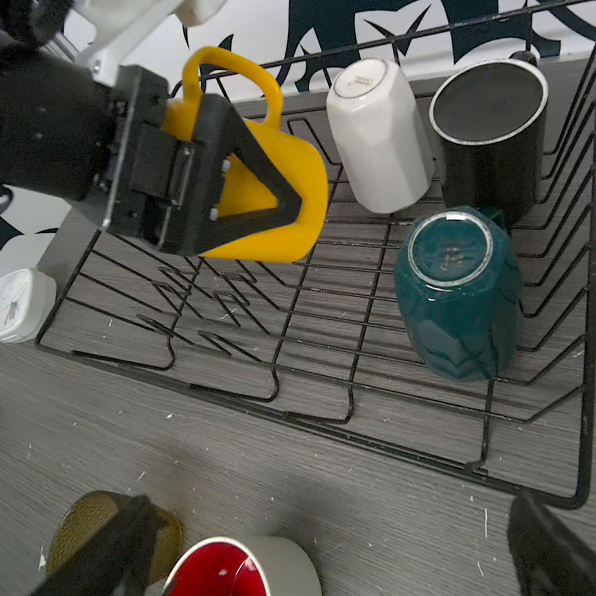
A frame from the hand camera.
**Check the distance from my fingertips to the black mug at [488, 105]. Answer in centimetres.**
27.9 cm

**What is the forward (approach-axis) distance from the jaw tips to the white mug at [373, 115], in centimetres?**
27.7 cm

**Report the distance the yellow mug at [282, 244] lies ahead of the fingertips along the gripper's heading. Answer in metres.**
0.172 m

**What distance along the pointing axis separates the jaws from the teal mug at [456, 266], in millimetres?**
141 mm

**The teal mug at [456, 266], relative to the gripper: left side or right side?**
right

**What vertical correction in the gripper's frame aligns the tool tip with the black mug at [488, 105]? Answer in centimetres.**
6.8 cm up

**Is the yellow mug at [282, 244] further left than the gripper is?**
yes

